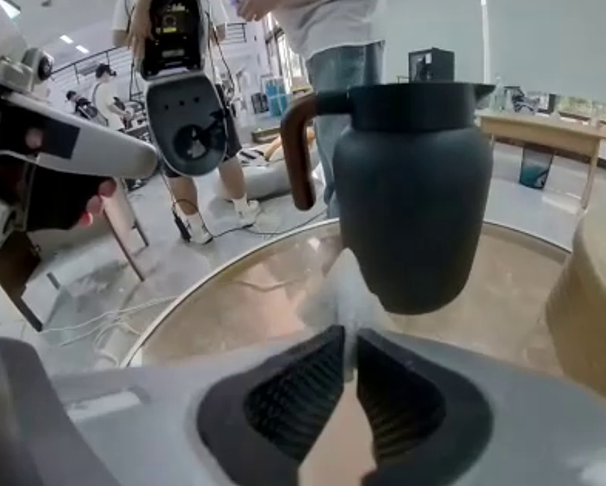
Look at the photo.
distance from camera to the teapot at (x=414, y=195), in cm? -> 14.0cm.
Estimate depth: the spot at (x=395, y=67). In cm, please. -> Looks like 296.5cm.
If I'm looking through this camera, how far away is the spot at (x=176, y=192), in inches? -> The spot at (x=176, y=192) sits about 45.3in away.
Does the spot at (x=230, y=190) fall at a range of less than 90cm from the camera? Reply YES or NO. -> NO
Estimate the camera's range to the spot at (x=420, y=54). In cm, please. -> That's 191.4cm.
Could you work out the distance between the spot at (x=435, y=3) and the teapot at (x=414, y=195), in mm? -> Straight line: 3956mm.
